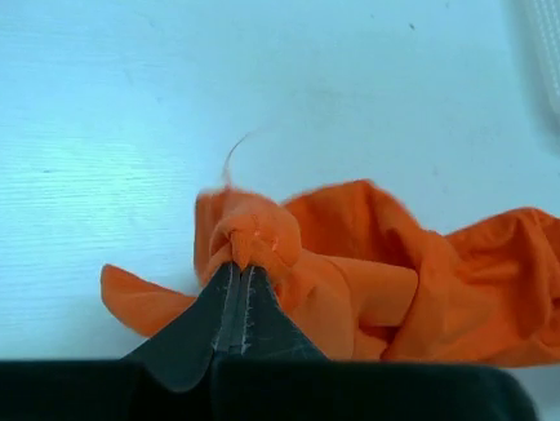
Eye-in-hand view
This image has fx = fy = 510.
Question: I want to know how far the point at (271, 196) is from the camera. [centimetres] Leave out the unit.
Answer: 47.1

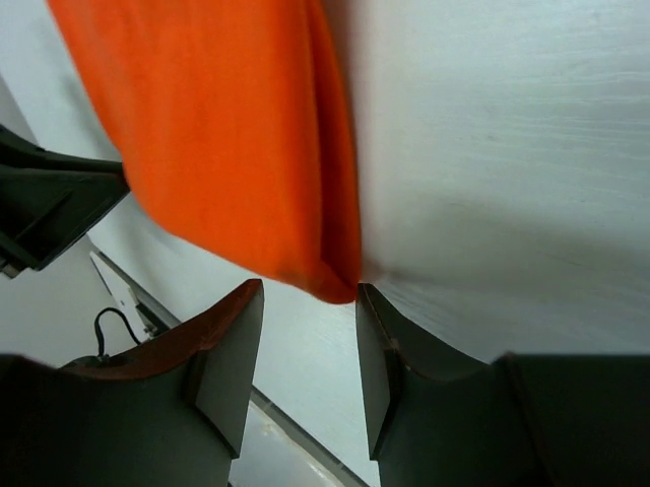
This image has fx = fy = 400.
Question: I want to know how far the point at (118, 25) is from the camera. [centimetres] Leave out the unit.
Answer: 17.2

